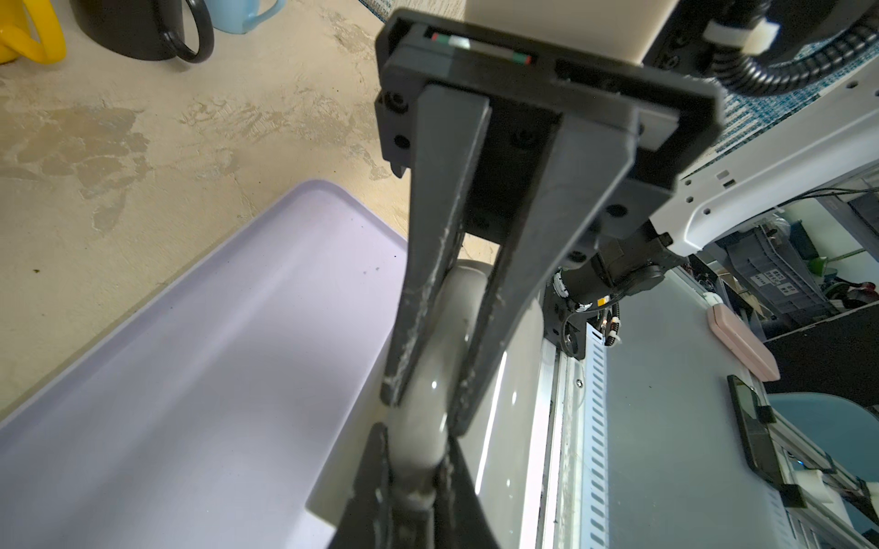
Say the handle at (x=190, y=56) is blown rightward. Does it drift toward the edge or the middle of the image? the middle
Would a small leftward shift of the gripper, as seen by the wrist camera, take it away from or toward the handle? toward
